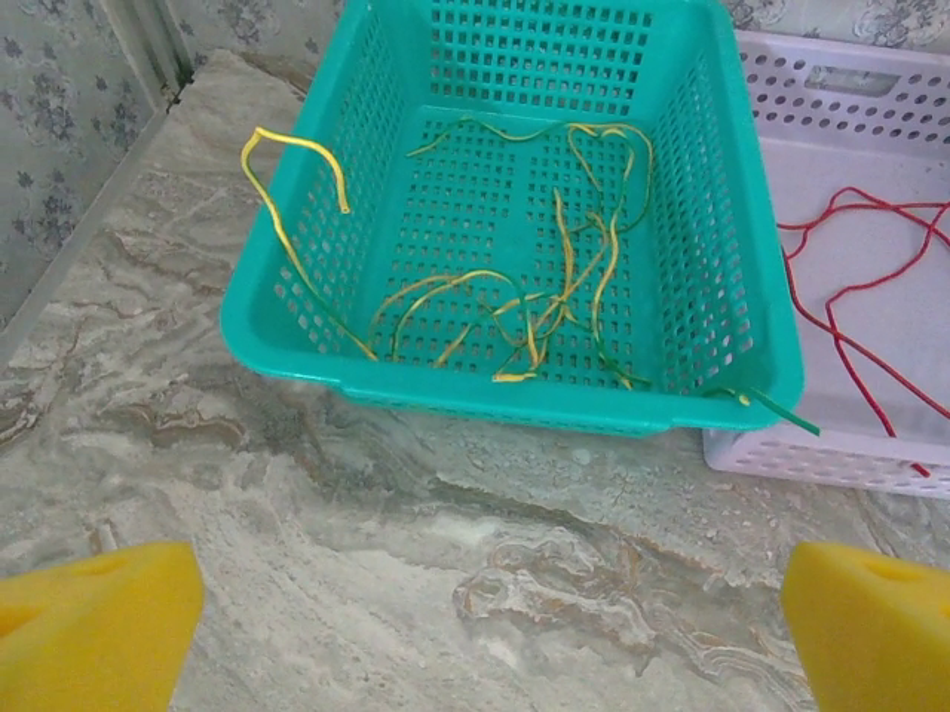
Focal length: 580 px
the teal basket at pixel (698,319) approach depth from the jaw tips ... 0.243 m.
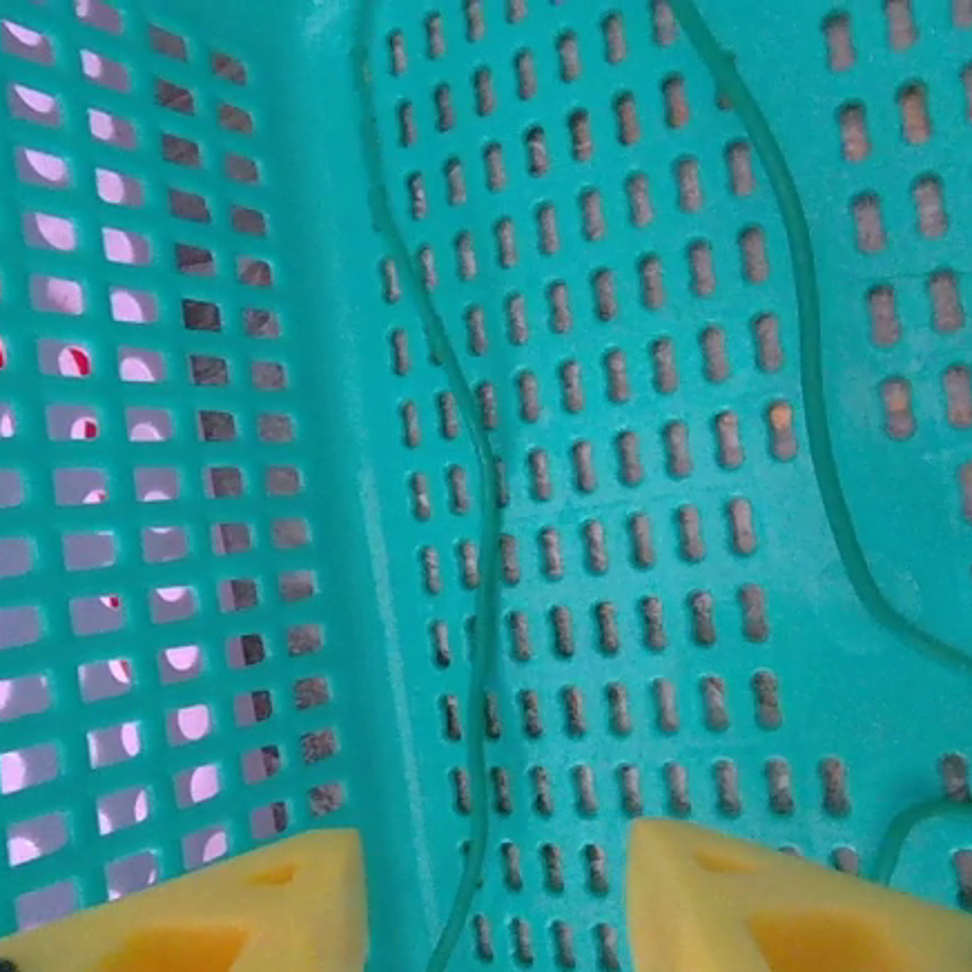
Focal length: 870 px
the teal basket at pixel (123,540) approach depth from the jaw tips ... 0.062 m.
